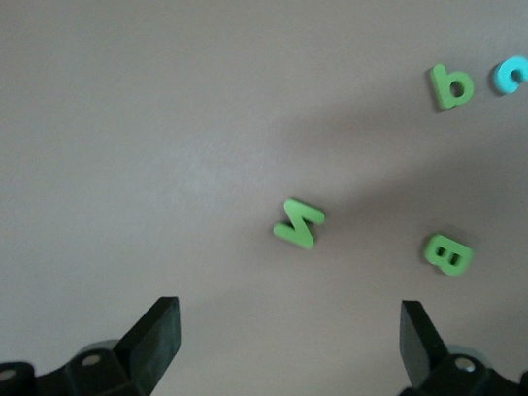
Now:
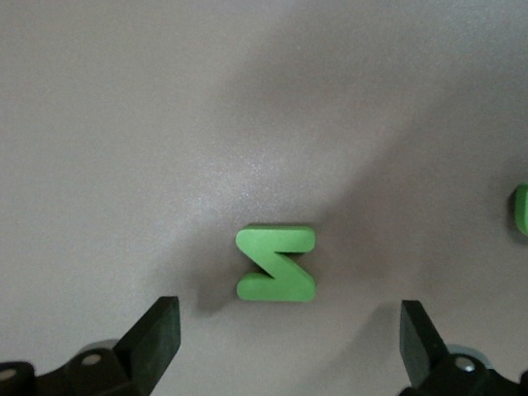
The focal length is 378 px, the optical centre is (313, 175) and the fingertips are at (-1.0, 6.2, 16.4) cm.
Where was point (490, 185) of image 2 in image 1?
[419, 227]
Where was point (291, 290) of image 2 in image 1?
[301, 240]
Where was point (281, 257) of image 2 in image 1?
[303, 221]
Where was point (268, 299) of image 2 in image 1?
[288, 239]
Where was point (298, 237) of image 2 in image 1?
[316, 214]
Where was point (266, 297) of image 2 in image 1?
[287, 238]
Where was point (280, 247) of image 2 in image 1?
[305, 215]
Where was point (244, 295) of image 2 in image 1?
[276, 232]
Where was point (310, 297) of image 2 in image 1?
[309, 247]
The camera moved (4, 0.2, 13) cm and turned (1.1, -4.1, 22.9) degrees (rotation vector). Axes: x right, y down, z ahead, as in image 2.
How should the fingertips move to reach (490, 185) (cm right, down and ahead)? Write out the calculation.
Same point in image 1: (419, 227)
Lens distortion: small, but the parallax is too slight for a reliable depth
Depth ≈ 15.0 cm
Right of the camera = (x − centre x) × depth ÷ focal length = (490 − 313) × 15.0 ÷ 378 = 7.0 cm
Down from the camera = (y − centre y) × depth ÷ focal length = (185 − 175) × 15.0 ÷ 378 = 0.4 cm
From the fingertips = (right, down, depth) − fingertips = (7.0, 0.4, 15.0) − (-1.0, 6.2, 16.4) = (8.0, -5.8, -1.4) cm
Would closing now pinch that exact spot? no
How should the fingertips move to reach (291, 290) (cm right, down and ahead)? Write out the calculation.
Same point in image 1: (301, 240)
Lens distortion: small
With the camera's turn undone = (301, 240) rotated by (-1.1, 4.1, -22.9) degrees = (355, 242)
Shift in x = 355 − 291 = 64 px
Pixels from centre = 355 − 313 = 42 px
Depth = (focal length × move right − pixels from centre × move ahead) ÷ shift = (378 × 4 − 42 × 13) ÷ 64 = (1512 − 546) ÷ 64 = 966 ÷ 64 = 15.1 cm
Right of the camera = (x − centre x) × depth ÷ focal length = (291 − 313) × 15.1 ÷ 378 = -0.9 cm
Down from the camera = (y − centre y) × depth ÷ focal length = (290 − 175) × 15.1 ÷ 378 = 4.6 cm
From the fingertips = (right, down, depth) − fingertips = (-0.9, 4.6, 15.1) − (-1.0, 6.2, 16.4) = (0.1, -1.6, -1.3) cm
Would closing now pinch that exact spot? maybe
